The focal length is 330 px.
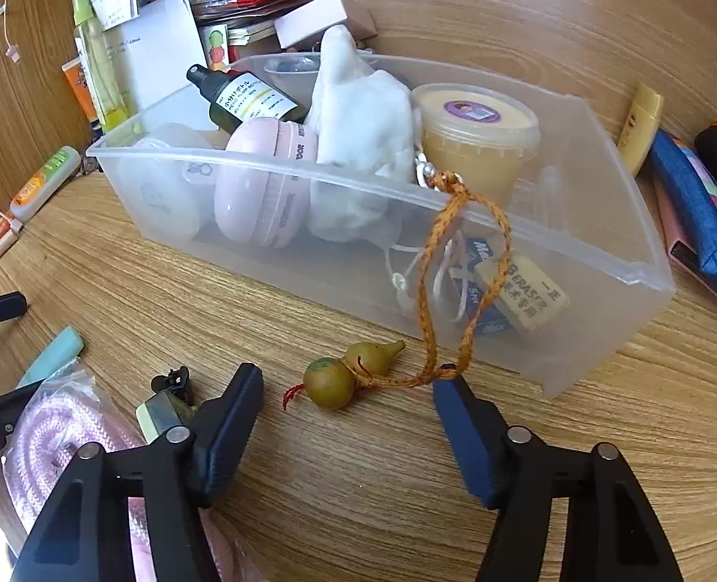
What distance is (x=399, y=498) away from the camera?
0.322 feet

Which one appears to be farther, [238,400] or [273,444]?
[273,444]

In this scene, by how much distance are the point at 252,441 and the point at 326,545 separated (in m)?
0.049

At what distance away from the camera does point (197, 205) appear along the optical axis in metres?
0.123

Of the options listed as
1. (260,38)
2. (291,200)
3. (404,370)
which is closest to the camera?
(291,200)

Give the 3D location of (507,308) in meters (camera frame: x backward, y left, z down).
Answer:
(-0.094, -0.047, 0.006)

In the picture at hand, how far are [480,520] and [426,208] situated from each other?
0.108 m

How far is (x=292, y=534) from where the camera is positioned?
0.294 feet

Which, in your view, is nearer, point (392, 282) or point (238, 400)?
point (238, 400)

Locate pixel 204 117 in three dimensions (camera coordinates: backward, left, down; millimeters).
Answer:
(-189, 109, -124)

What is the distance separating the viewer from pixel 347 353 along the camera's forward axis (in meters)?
0.121

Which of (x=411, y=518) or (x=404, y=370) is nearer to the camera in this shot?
(x=411, y=518)

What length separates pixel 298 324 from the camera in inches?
5.67

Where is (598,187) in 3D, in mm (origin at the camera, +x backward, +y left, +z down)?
(-112, -109, -46)

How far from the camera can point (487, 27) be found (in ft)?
0.717

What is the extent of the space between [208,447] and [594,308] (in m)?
0.109

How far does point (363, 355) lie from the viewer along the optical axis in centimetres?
11.7

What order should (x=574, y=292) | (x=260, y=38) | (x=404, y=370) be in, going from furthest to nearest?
(x=260, y=38) → (x=404, y=370) → (x=574, y=292)

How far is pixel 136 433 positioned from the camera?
3.91 inches

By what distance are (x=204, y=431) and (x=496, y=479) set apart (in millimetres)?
74

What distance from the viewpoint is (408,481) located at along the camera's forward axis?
0.102m

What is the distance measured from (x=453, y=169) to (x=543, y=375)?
0.094 m
